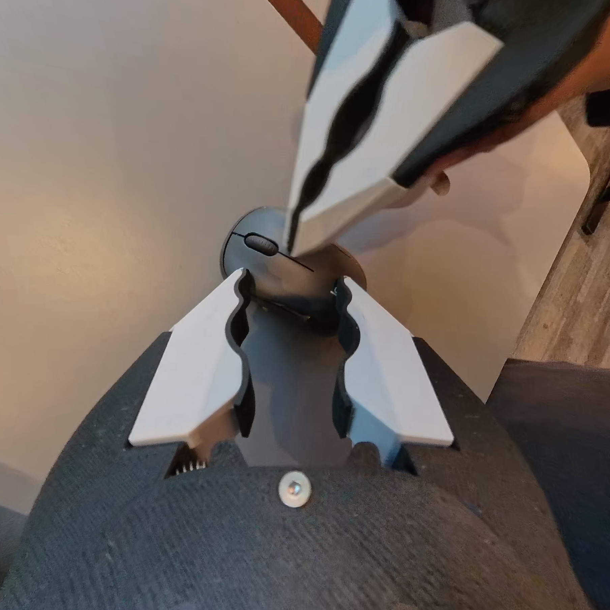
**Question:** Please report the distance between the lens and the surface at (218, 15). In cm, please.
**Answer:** Around 16.3 centimeters

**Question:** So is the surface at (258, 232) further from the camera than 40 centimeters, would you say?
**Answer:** No

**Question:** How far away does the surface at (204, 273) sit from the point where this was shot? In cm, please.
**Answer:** Around 16.7 centimeters

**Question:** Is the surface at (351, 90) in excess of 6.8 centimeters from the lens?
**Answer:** Yes

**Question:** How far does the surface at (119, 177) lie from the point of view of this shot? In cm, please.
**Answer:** Around 14.8 centimeters

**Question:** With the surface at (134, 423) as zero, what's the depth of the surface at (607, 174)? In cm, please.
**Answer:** Around 160.4 centimeters

